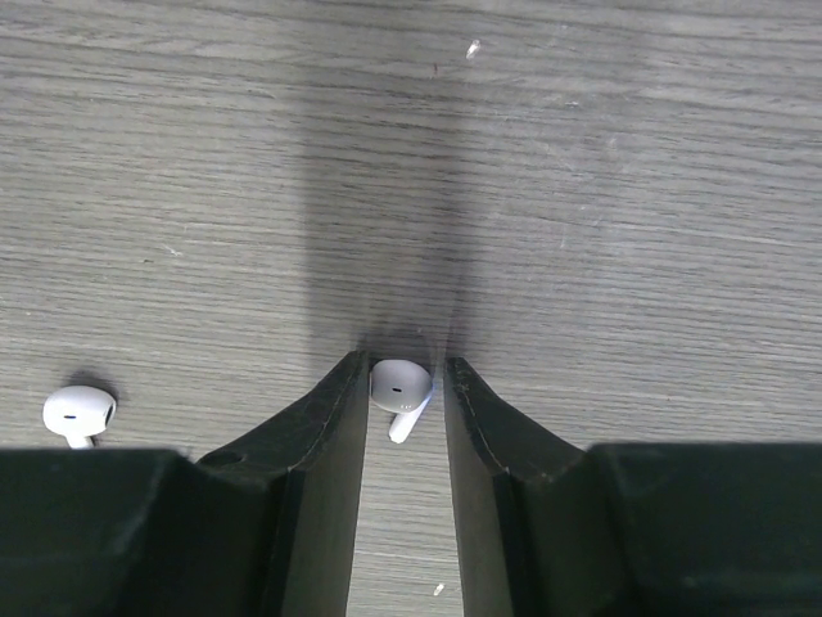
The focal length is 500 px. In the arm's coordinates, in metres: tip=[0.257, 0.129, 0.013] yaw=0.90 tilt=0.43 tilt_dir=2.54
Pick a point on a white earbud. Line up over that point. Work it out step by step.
White earbud: pixel (78, 411)
Going straight down, the gripper lands at: (403, 368)
Gap right in the image ≈ -0.096 m
Gap up in the image ≈ -0.012 m
Image right, in the arm's axes = (cos(yaw), sin(yaw)) = (cos(0.90), sin(0.90)) = (0.622, 0.783)
Image up, in the arm's axes = (-sin(yaw), cos(yaw)) = (-0.783, 0.622)
Move = gap right · image right + gap up · image up = -0.096 · (0.622, 0.783) + (-0.012) · (-0.783, 0.622) = (-0.050, -0.083) m
New position = tip + move = (0.257, 0.129) + (-0.050, -0.083) = (0.207, 0.046) m
Distance to move = √((-0.050)² + (-0.083)²) = 0.097 m
Already lined up (within 0.02 m)? 0.097 ≥ 0.02, so no
